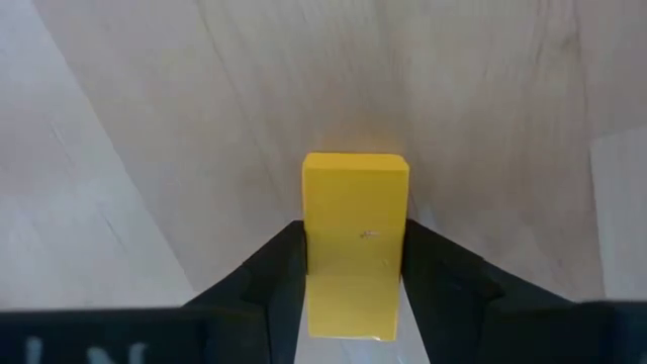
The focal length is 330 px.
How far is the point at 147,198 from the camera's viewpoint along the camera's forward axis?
110mm

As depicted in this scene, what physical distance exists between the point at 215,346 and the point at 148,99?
84mm

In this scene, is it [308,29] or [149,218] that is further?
[149,218]

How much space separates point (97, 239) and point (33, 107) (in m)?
0.048

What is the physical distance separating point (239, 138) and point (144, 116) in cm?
3.0

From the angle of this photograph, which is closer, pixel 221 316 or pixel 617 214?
pixel 221 316

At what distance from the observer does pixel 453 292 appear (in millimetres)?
71

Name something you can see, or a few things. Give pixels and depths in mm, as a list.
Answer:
- yellow block [356, 238]: 95 mm

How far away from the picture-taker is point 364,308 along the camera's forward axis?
0.103 meters

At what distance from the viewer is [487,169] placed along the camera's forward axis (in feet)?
0.305

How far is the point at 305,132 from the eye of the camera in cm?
9.5

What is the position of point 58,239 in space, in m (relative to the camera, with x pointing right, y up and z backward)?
(-0.097, -0.021, -0.120)

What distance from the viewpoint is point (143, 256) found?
0.388 feet

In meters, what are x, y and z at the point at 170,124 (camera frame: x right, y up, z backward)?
(-0.046, 0.017, -0.099)

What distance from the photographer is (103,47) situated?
0.093 metres

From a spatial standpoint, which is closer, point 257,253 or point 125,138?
point 257,253

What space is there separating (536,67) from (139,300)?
5.98 inches

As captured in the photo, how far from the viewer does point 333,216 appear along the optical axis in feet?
0.306
